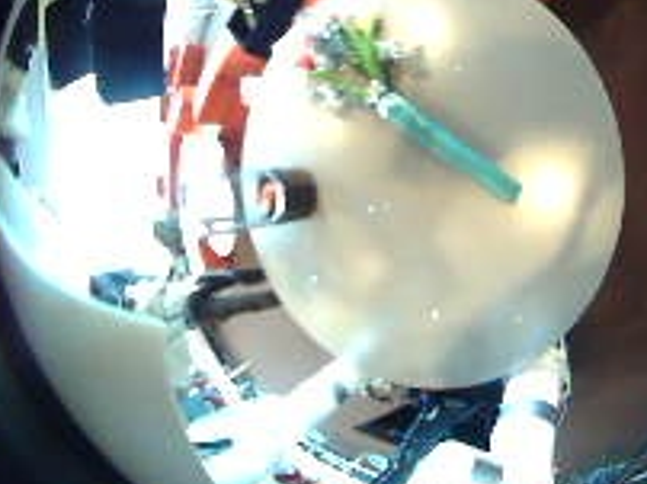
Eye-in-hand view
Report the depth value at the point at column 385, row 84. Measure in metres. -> The depth is 0.317 m.
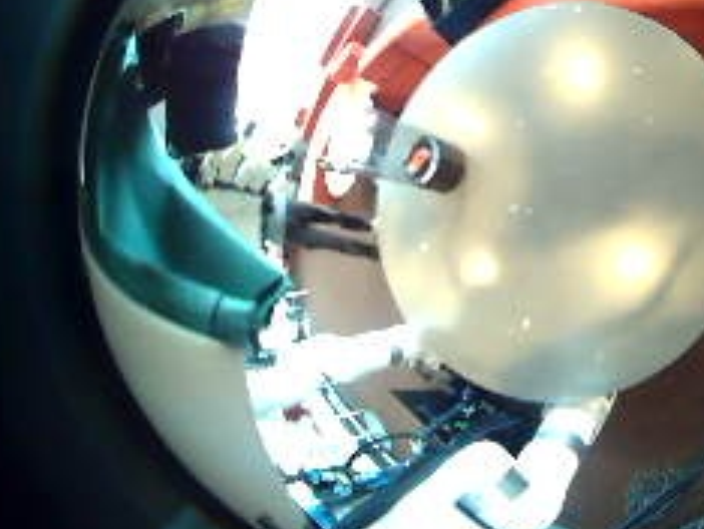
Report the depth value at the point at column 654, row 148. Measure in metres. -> The depth is 0.077 m.
